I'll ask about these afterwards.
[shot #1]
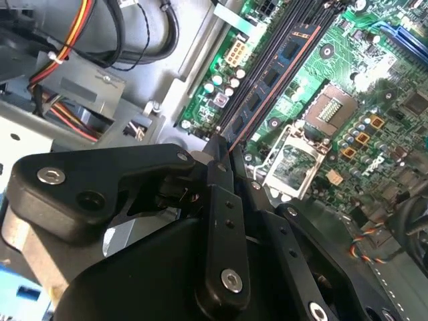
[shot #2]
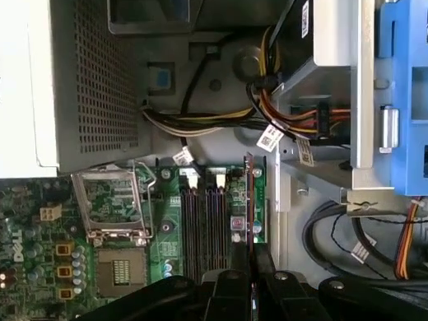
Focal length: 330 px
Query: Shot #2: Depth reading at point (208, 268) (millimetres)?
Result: 259mm
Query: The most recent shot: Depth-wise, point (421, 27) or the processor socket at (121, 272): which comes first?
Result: point (421, 27)
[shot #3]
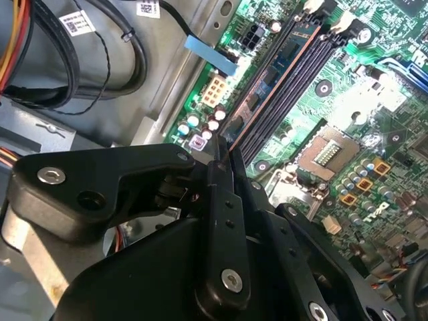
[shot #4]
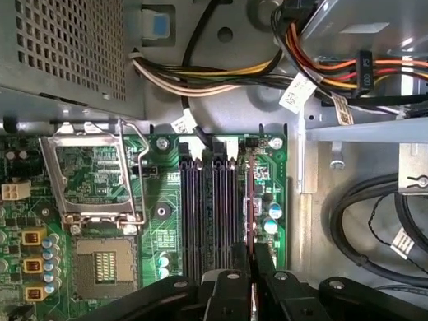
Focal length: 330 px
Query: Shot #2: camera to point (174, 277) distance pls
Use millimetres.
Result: 114mm
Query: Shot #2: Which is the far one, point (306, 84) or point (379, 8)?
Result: point (306, 84)
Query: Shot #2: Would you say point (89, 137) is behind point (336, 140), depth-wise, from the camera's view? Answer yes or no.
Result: no
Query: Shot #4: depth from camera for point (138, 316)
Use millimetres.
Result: 91mm
